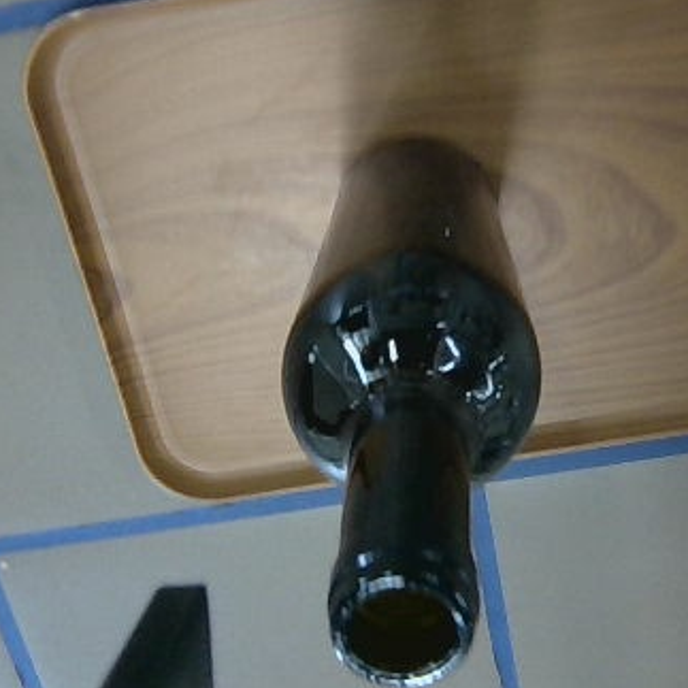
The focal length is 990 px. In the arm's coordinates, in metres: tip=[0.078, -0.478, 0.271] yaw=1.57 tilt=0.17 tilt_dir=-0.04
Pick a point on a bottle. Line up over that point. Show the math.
Bottle: pixel (410, 350)
Where the gripper would land: (482, 388)
Offset right in the image ≈ -0.018 m
Offset up in the image ≈ 0.010 m
Image right, in the arm's axes = (cos(yaw), sin(yaw)) = (cos(1.57), sin(1.57)) = (0.001, 1.000)
Image up, in the arm's axes = (-sin(yaw), cos(yaw)) = (-1.000, 0.001)
Move = offset right · image right + offset up · image up = -0.018 · (0.001, 1.000) + 0.010 · (-1.000, 0.001) = (-0.010, -0.018) m
Target = tip + move = (0.078, -0.478) + (-0.010, -0.018) = (0.068, -0.496) m
Length of the move = √((-0.010)² + (-0.018)²) = 0.021 m
Lined up before the move (within 0.02 m)? 0.021 ≥ 0.02, so no
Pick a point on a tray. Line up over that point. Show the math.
Tray: pixel (618, 58)
Where the gripper would land: (482, 388)
Offset right in the image ≈ 0.062 m
Offset up in the image ≈ 0.062 m
Image right, in the arm's axes = (cos(yaw), sin(yaw)) = (cos(1.57), sin(1.57)) = (0.001, 1.000)
Image up, in the arm's axes = (-sin(yaw), cos(yaw)) = (-1.000, 0.001)
Move = offset right · image right + offset up · image up = 0.062 · (0.001, 1.000) + 0.062 · (-1.000, 0.001) = (-0.062, 0.062) m
Target = tip + move = (0.078, -0.478) + (-0.062, 0.062) = (0.016, -0.416) m
Length of the move = √((-0.062)² + 0.062²) = 0.088 m
Lined up before the move (within 0.02 m)? 0.088 ≥ 0.02, so no
